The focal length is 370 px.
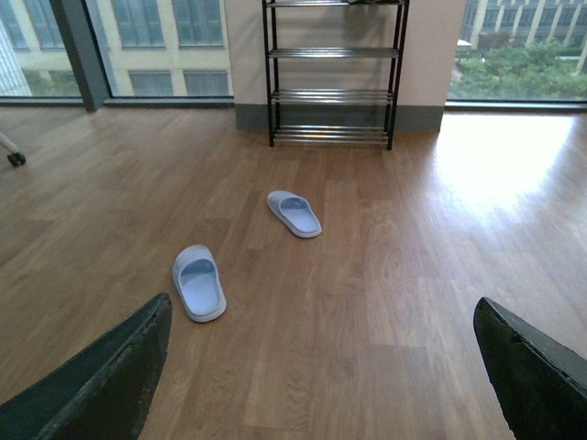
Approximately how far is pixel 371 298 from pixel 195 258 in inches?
16.17

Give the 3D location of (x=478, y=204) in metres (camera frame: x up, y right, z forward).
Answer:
(0.063, 0.593, 1.167)

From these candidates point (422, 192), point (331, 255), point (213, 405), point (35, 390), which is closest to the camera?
point (35, 390)

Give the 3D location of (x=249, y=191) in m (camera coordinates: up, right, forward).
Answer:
(0.115, -0.151, 1.261)

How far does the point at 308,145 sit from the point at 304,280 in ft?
2.864

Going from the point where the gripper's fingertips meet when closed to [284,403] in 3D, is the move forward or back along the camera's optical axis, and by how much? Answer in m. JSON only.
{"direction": "forward", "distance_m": 0.518}

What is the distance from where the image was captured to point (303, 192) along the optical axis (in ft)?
4.088

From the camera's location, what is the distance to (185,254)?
0.861 metres

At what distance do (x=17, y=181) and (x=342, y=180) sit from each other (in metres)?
1.203

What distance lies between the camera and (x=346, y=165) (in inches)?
56.38

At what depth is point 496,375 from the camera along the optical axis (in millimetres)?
88

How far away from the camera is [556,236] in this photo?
1.014 m

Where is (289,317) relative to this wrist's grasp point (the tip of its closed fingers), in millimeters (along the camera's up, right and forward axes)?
(-176, -17, 679)

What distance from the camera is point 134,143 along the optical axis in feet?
5.447

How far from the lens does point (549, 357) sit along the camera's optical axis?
0.074 metres

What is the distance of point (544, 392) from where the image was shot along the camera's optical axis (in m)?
0.075

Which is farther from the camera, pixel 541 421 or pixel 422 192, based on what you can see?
pixel 422 192

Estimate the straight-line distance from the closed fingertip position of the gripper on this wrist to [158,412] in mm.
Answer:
624

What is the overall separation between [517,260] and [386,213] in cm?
37.5

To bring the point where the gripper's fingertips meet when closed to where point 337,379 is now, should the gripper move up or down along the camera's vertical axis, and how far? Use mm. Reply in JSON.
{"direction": "down", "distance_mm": 256}

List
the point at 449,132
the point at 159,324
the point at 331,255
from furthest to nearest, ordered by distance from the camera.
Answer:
the point at 449,132 → the point at 331,255 → the point at 159,324

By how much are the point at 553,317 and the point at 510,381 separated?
853 millimetres

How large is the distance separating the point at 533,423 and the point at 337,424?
1.910 feet

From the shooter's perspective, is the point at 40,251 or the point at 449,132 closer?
the point at 40,251

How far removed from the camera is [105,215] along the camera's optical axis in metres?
1.140

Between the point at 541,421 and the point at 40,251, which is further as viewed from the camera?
the point at 40,251

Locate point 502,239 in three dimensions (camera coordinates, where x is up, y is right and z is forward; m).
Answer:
(-0.042, 0.579, 1.008)
